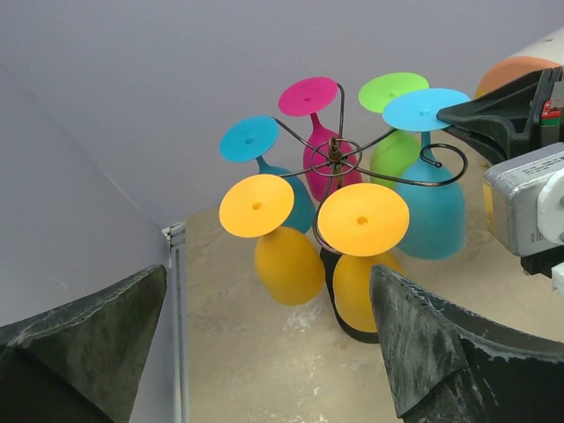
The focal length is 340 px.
[INFO] direct distance the surface at <57, 266>–the surface at <55, 381>: 49 centimetres
[INFO] the surface at <323, 399> observed depth: 52 centimetres
[INFO] the surface at <422, 42> camera distance: 66 centimetres
[INFO] nearest to cam (the surface at <181, 263>|the surface at <57, 266>): the surface at <57, 266>
[INFO] the surface at <40, 204> compared to the surface at <55, 381>, nearer: the surface at <55, 381>
[INFO] depth at the surface at <404, 90>: 38 centimetres
